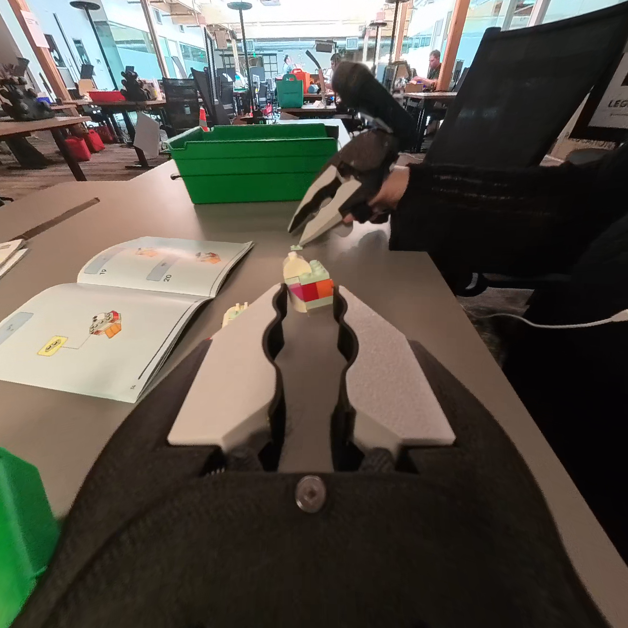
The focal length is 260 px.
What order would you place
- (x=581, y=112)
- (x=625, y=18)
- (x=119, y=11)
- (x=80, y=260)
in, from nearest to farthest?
(x=80, y=260)
(x=625, y=18)
(x=581, y=112)
(x=119, y=11)

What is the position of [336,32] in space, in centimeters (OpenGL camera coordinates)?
(41.4, 519.0, -486.4)

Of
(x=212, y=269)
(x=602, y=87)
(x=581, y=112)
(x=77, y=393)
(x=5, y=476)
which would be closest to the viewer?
(x=5, y=476)

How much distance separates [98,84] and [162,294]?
288.41 inches

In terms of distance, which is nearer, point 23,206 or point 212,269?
point 212,269

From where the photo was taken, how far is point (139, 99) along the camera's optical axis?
3420 mm

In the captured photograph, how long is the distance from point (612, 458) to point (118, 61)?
7651 mm

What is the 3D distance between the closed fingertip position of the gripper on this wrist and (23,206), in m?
0.680

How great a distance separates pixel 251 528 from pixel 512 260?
1.407 feet

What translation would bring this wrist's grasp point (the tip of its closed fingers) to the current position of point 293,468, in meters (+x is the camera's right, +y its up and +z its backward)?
(-0.012, -0.106, -0.003)

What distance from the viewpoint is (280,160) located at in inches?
17.70

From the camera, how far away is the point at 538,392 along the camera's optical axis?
9.90 inches

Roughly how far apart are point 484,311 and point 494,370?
1295mm

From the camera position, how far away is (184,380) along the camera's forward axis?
0.078 metres

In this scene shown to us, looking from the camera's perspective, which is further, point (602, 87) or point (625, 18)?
point (602, 87)

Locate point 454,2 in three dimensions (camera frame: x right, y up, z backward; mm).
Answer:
(2313, 5136, -4339)

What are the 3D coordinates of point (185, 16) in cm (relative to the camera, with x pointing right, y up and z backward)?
(-243.5, 564.9, -499.7)

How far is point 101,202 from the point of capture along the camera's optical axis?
51.8 centimetres

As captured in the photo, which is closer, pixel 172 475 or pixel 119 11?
pixel 172 475

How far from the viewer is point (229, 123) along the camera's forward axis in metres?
2.123

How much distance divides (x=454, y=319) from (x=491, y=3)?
23.975ft

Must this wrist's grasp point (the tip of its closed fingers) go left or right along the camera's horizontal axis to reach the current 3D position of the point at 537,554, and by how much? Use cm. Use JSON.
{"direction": "right", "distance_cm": 3.9}

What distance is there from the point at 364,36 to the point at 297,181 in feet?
20.951

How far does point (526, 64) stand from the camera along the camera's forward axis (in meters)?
0.661

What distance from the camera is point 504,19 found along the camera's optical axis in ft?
14.515

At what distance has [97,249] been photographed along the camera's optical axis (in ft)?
1.208

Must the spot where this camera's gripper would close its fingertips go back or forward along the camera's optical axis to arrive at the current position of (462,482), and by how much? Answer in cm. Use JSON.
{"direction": "back", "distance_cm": 9.7}
